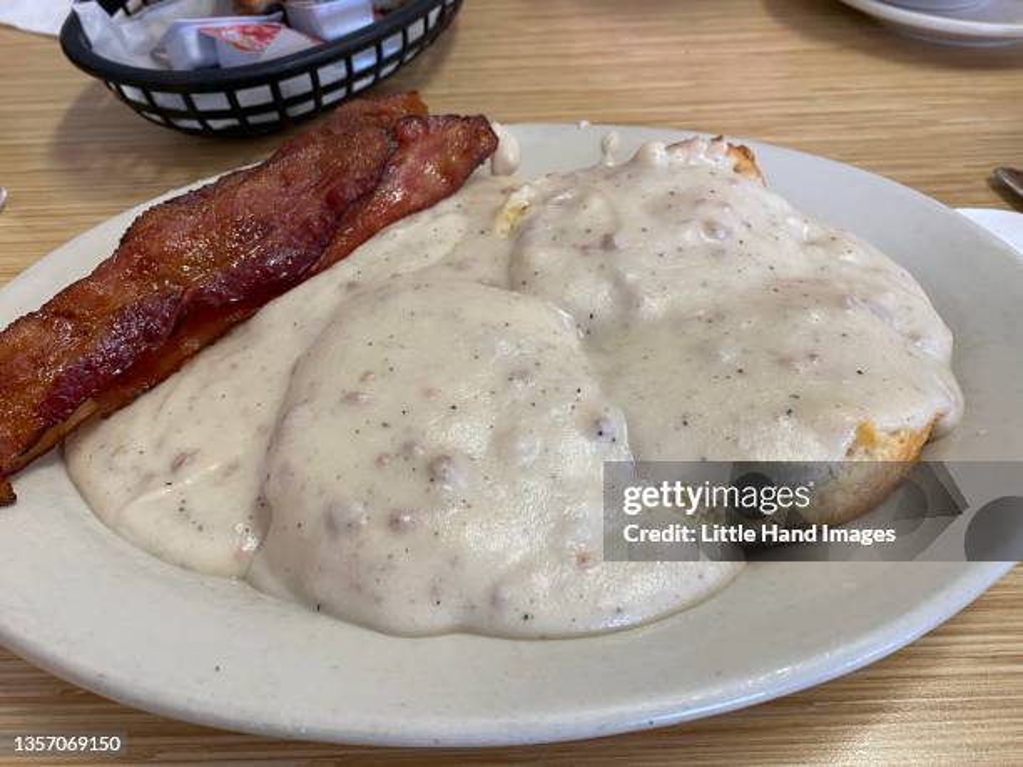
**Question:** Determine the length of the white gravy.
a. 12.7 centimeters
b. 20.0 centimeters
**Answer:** b.

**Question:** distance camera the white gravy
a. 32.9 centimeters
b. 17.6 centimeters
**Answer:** a.

